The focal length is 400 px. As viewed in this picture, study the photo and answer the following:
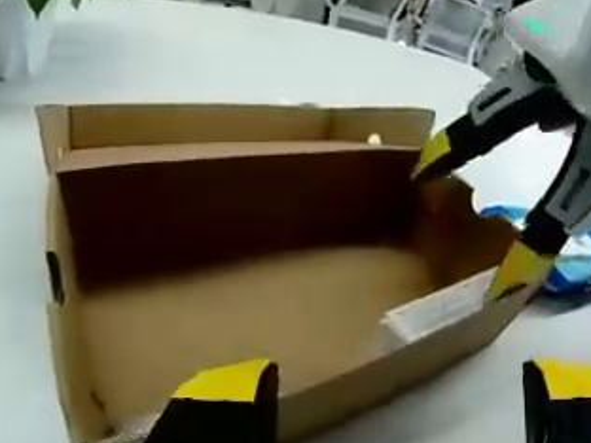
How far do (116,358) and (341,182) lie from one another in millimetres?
207

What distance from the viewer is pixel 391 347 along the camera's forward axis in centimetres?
20.7

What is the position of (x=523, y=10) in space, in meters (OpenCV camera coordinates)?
(0.103, -0.101, 0.147)

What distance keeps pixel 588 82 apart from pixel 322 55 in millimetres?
705

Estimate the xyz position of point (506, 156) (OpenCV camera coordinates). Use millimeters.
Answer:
(351, -109, 597)

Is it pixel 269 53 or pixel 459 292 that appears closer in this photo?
pixel 459 292

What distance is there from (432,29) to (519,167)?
2.875 meters

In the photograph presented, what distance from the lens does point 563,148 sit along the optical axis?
2.384 feet

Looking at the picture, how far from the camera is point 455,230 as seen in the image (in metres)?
0.307

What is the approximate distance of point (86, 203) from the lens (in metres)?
0.220

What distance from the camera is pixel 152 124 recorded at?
14.20 inches

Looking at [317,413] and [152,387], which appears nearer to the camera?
[317,413]

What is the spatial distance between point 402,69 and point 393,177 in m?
0.638

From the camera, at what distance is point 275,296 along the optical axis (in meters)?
0.285

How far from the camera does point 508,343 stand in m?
0.285

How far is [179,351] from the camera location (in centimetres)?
23.4

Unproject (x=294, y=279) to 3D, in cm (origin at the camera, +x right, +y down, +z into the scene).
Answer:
(-0.2, 4.3, 30.1)

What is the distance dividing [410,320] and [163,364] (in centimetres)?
15.0

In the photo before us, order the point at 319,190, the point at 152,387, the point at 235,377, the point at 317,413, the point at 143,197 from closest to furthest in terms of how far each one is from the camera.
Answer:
the point at 235,377
the point at 317,413
the point at 152,387
the point at 143,197
the point at 319,190

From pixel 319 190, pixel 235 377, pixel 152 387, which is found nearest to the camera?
pixel 235 377

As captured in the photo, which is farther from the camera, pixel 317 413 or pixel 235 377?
pixel 317 413

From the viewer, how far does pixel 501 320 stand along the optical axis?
240 mm

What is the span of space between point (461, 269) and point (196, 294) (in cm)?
20.8
